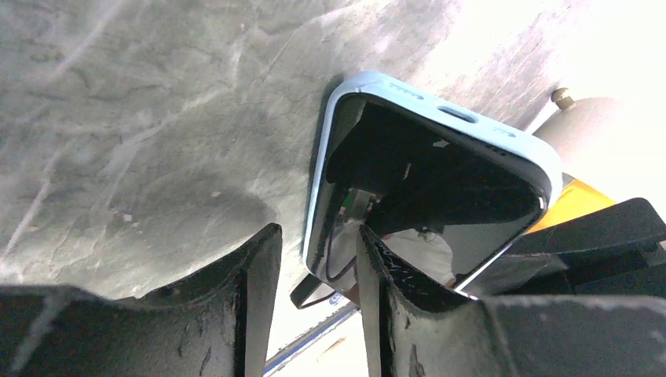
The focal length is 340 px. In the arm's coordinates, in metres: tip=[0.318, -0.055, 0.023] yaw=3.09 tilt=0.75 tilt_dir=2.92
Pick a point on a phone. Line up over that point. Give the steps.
Phone: at (436, 176)
Spot straight below the gripper: (293, 204)
Offset right in the picture ≈ 0.031 m
Offset up in the picture ≈ 0.042 m
Picture right, in the arm's axes = (cos(yaw), sin(yaw)) = (cos(3.09), sin(3.09)) = (-0.999, 0.052)
Picture up, in the arm's axes = (-sin(yaw), cos(yaw)) = (-0.052, -0.999)
Move = offset right · picture right + offset up · picture up = 0.031 · (-0.999, 0.052) + 0.042 · (-0.052, -0.999) = (-0.033, -0.040) m
New position = tip + move = (0.318, -0.055) + (-0.033, -0.040) = (0.285, -0.095) m
Distance to move = √((-0.033)² + (-0.040)²) = 0.052 m
Already lined up (within 0.02 m)? 0.052 ≥ 0.02, so no
